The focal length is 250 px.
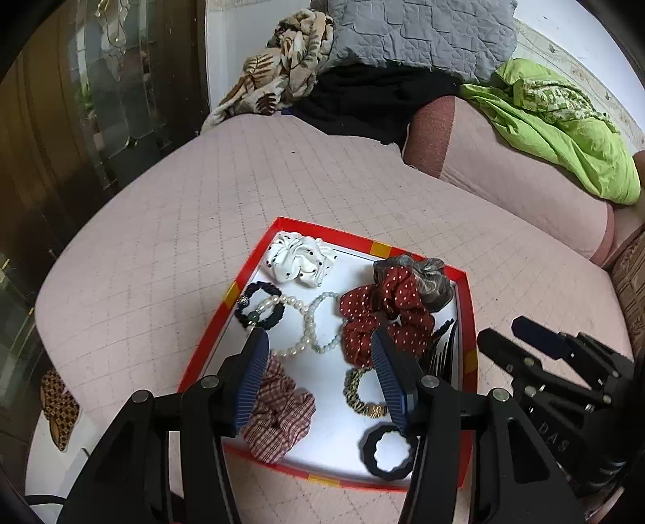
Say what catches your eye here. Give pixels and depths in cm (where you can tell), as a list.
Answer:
- leaf-print cloth (281, 72): 55.5 cm
- gold chain bracelet (363, 395)
- red checked scrunchie (278, 410): 16.9 cm
- grey quilt (419, 32)
- pearl bracelet (290, 322)
- red dotted scrunchie (383, 318): 22.8 cm

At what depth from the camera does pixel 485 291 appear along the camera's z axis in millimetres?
315

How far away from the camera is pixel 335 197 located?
1.343 feet

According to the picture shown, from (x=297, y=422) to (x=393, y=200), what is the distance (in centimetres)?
38.9

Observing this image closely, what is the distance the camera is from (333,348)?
23.7 cm

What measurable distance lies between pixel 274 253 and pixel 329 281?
74 mm

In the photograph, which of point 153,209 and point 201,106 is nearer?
point 153,209

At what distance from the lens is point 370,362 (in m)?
0.212

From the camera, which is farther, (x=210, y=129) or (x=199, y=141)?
(x=210, y=129)

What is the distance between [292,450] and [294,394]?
52mm

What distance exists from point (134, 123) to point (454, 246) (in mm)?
1035

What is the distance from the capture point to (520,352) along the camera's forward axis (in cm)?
10.9

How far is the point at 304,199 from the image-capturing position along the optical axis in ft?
1.304

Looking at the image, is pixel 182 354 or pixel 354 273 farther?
pixel 354 273

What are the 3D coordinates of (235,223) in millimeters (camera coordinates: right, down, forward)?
(-127, -69, 350)

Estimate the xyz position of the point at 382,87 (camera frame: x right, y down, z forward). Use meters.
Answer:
(0.166, -0.487, 0.519)

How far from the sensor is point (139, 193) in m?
0.396

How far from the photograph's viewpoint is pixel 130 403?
2.21 inches
